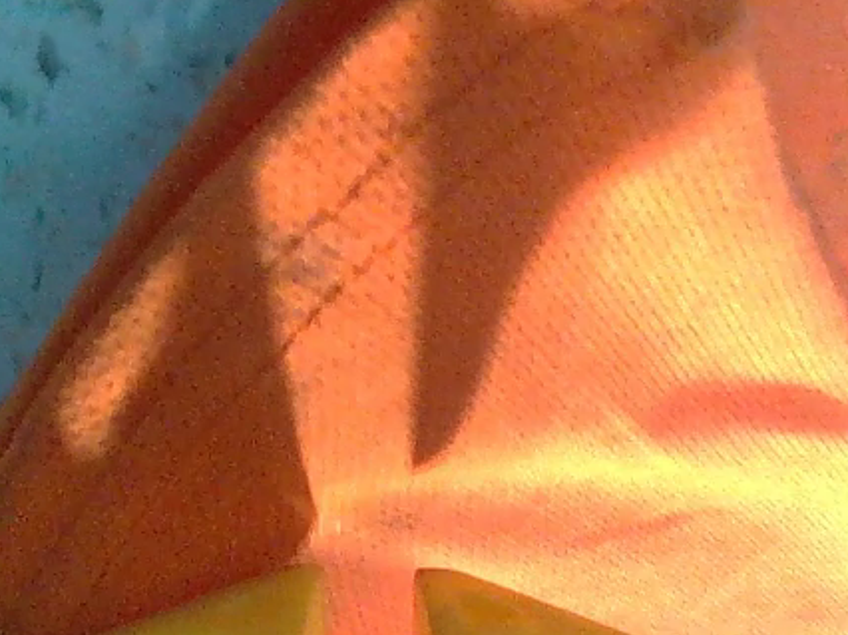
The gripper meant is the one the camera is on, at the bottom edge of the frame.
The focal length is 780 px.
Input: how far left or right do the fingers have to go to be in line with the t-shirt seen at <576, 347>
Output: 2.4 cm right or so.
Input: What is the vertical displacement of the t-shirt seen at <576, 347> from the gripper axis in the end effector's frame?
Output: 3.0 cm up.
Input: Please tell me the depth of the t-shirt seen at <576, 347> as seen from the camera.
Output: About 8.9 cm from the camera.
